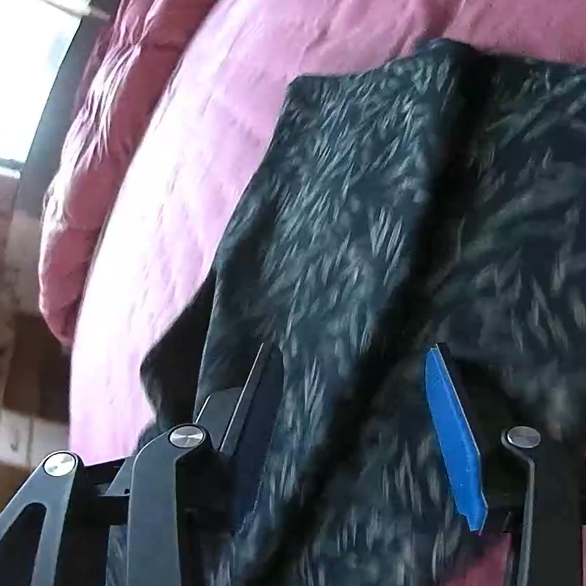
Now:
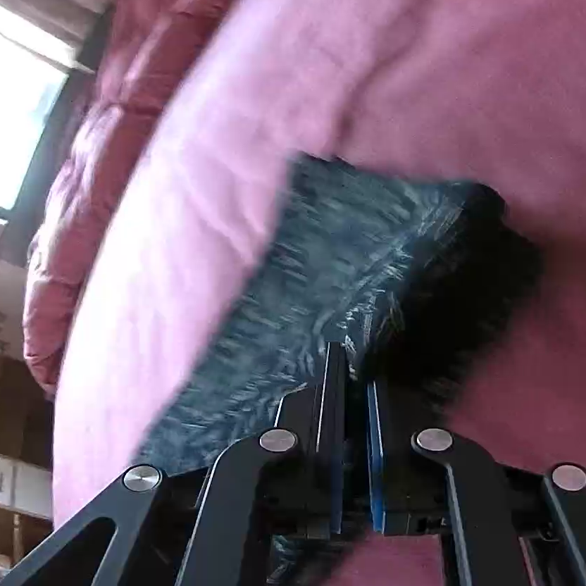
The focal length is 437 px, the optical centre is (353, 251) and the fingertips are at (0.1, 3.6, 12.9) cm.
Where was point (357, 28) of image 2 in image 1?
out of view
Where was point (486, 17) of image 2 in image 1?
out of view
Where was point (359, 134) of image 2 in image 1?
[465, 18]
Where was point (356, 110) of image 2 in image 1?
out of view
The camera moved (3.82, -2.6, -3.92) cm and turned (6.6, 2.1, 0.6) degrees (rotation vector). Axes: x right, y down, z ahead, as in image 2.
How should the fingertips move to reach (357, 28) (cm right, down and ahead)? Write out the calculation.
Same point in image 1: out of view, so can't triangulate
Depth by eye: about 27.2 cm
Right of the camera: about 0.2 cm
Down from the camera: about -15.3 cm
Offset = (right, down, depth) - fingertips = (0.2, -15.3, 27.2) - (0.1, 3.6, 12.9) = (0.1, -18.9, 14.3) cm
Between the fingers? no
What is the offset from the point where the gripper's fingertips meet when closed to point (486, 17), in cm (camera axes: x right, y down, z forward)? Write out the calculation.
Same point in image 1: out of view, so can't triangulate
Depth by eye: about 17.7 cm
Right of the camera: about 6.2 cm
Down from the camera: about -11.0 cm
Offset = (right, down, depth) - fingertips = (6.2, -11.0, 17.7) - (0.1, 3.6, 12.9) = (6.1, -14.6, 4.8) cm
Between the fingers? no
